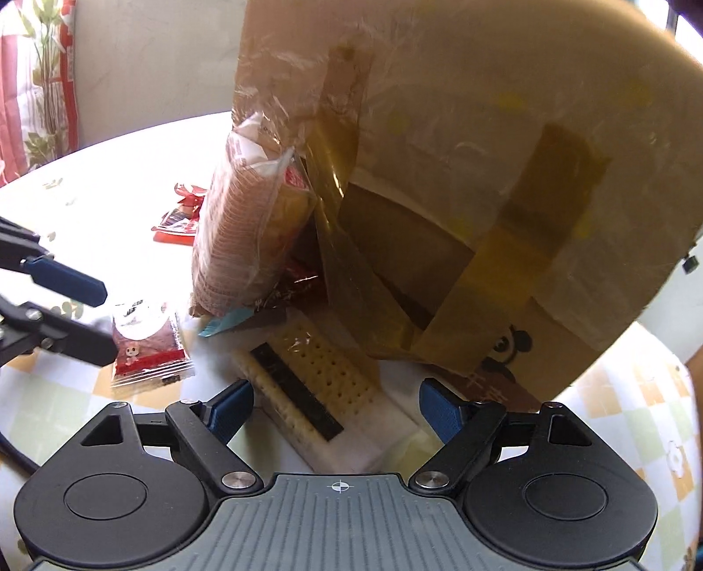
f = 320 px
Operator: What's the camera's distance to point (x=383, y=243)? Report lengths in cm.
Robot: It's roughly 17.6 cm from the lens.
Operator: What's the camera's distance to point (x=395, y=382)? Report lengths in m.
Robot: Looks like 0.193 m.
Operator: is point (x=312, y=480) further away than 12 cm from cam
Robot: no
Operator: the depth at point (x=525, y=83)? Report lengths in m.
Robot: Roughly 0.088 m from the viewpoint.
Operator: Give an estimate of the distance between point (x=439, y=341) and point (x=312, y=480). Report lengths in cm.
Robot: It comes to 10.3 cm.
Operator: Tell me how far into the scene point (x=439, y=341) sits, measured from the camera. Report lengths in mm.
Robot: About 147 mm from the camera.
